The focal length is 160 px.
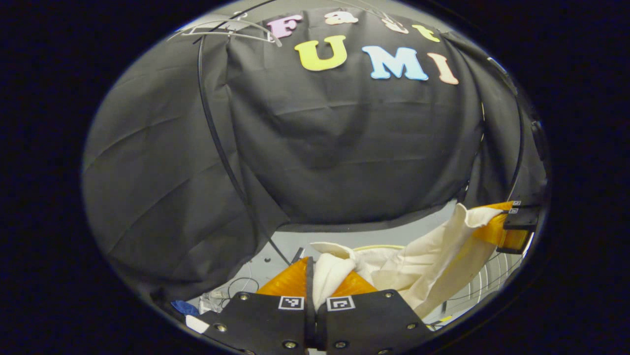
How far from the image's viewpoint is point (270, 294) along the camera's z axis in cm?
7.0

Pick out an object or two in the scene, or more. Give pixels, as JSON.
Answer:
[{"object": "hangers", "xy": [226, 30]}]
